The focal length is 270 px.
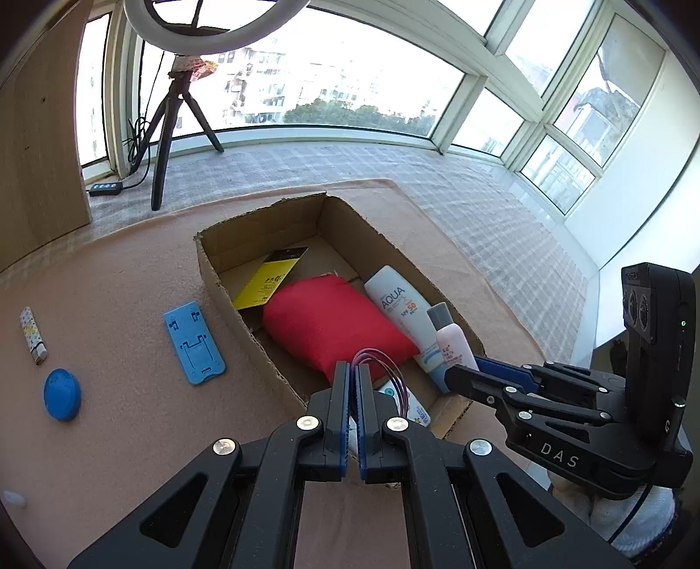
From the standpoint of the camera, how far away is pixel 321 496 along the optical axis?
176 mm

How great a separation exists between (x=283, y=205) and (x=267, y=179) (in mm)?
173

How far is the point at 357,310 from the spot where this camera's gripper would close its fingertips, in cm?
11.2

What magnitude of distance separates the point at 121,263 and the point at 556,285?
0.864 metres

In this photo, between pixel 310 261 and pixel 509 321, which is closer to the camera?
pixel 310 261

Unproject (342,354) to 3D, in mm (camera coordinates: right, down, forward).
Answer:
(-7, 41, 196)

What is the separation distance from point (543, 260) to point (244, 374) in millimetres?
754

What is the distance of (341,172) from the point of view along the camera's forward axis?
1.557 feet

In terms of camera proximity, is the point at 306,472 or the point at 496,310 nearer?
the point at 306,472

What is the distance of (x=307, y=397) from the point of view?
0.724ft

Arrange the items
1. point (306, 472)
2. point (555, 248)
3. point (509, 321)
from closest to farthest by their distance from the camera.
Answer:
point (306, 472) < point (509, 321) < point (555, 248)

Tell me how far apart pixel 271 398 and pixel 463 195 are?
0.652m

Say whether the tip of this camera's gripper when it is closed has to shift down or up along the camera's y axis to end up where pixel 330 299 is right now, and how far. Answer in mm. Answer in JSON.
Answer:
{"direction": "up", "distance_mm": 34}

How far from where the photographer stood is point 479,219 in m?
0.570

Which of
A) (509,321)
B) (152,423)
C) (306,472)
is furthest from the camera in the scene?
(509,321)

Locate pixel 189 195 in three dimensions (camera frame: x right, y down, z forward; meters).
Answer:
(-0.235, -0.150, 0.320)

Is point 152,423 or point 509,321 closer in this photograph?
point 152,423

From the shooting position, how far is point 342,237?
0.315 meters

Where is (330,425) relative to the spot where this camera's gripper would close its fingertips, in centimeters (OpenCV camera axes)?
(-0.6, 0.5, -5.3)

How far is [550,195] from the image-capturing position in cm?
111.6

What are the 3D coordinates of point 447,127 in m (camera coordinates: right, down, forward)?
(0.317, -0.566, 0.718)

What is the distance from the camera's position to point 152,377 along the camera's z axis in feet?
0.598

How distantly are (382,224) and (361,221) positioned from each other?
126 mm

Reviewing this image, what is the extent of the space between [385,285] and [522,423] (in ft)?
0.650

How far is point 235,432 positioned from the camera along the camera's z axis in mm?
186

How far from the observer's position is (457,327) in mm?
177

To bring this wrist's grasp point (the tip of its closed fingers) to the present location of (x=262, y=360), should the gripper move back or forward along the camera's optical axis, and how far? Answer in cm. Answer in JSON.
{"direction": "forward", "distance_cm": 5.0}
